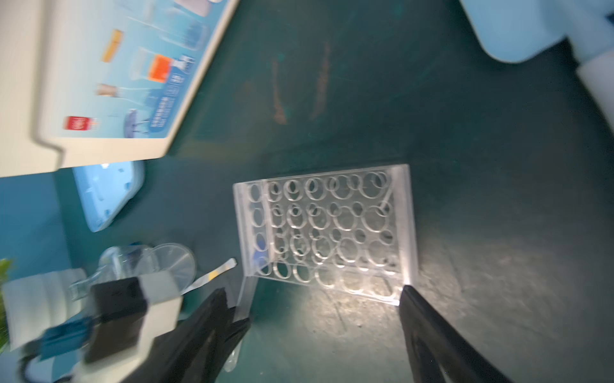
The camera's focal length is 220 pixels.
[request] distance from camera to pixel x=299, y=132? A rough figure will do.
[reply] Close to 19 centimetres.
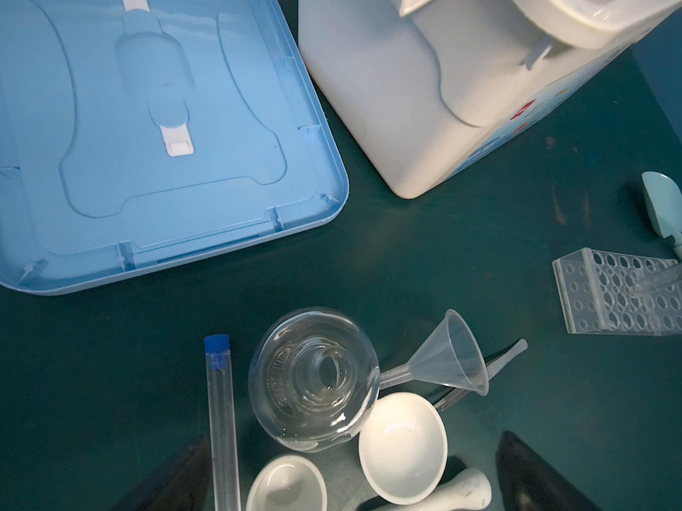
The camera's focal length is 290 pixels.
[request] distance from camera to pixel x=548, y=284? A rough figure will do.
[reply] Close to 29 centimetres.
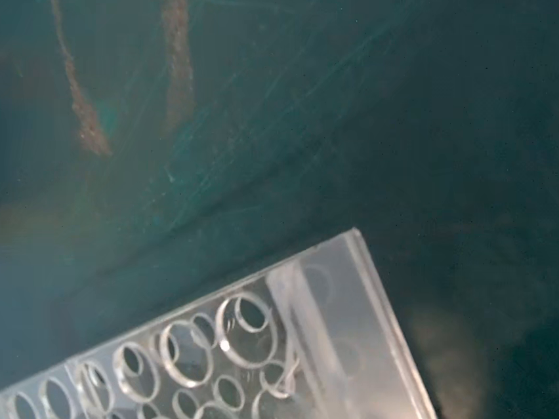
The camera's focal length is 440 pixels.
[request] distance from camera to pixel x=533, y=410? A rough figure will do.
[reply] Close to 9 centimetres.
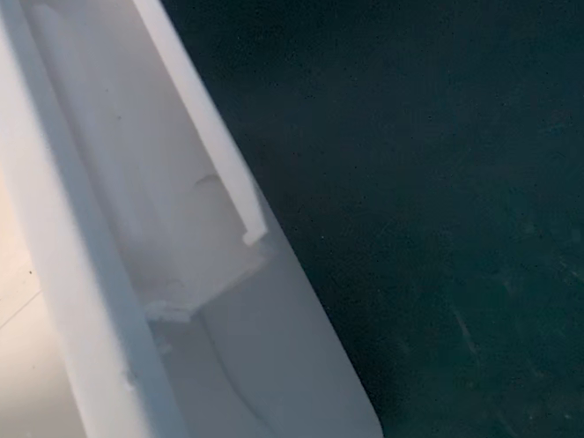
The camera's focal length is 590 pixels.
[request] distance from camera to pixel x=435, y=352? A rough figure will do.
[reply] Close to 26 centimetres.
